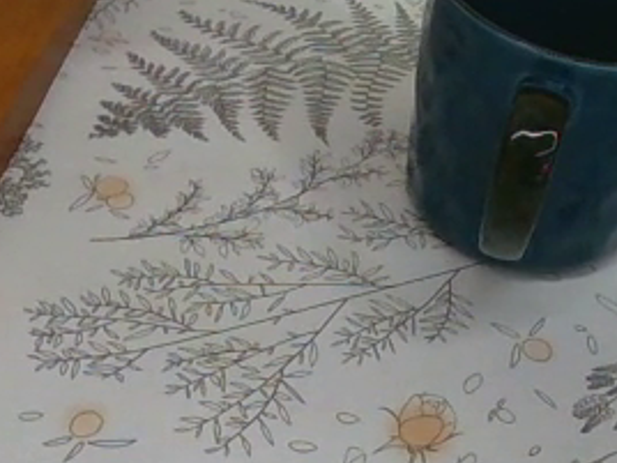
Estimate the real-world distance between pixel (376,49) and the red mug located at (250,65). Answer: I can't answer that: there isn't a red mug in the photo.
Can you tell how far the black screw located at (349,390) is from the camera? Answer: I can't find the black screw in this picture.
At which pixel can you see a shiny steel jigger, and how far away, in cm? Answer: There isn't a shiny steel jigger in this view.
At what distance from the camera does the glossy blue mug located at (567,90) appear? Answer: 23.3 centimetres
